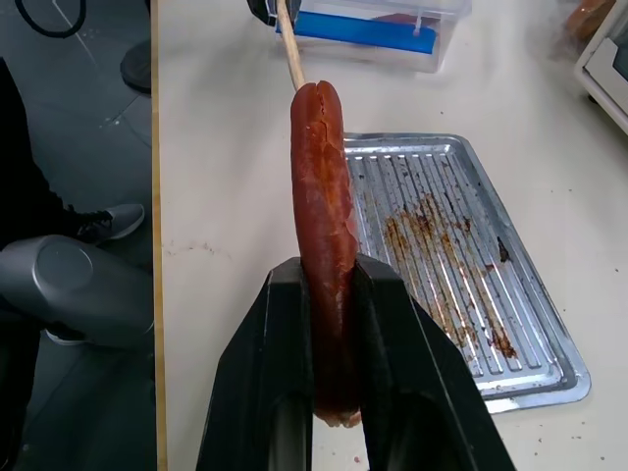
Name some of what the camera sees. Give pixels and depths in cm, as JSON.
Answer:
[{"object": "sausage", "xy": [324, 245], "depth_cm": 8.5}, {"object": "tray", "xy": [462, 265], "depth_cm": 26.5}]

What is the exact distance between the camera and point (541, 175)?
31.1 cm

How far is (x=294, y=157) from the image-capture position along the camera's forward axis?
0.100 metres

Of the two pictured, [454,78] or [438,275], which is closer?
[438,275]

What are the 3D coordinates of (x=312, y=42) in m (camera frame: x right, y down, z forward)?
(0.006, -0.189, 0.371)

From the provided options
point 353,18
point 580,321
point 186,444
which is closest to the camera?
point 186,444

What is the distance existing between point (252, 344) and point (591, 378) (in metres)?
0.248

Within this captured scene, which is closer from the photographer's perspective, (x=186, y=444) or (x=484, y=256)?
(x=186, y=444)

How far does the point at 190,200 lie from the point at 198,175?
0.082 ft

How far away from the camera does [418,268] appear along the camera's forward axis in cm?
26.3

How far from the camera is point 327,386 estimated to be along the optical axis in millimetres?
77

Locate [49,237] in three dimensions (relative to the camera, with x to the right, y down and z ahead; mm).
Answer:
(-256, 0, 381)

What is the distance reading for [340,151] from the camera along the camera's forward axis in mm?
102

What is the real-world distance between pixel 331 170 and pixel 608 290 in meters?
0.258

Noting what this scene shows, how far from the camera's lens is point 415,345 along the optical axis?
62 mm

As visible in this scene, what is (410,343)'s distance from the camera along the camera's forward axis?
0.062 metres

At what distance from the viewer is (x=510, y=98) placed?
36.3cm

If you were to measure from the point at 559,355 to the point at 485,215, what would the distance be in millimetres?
106
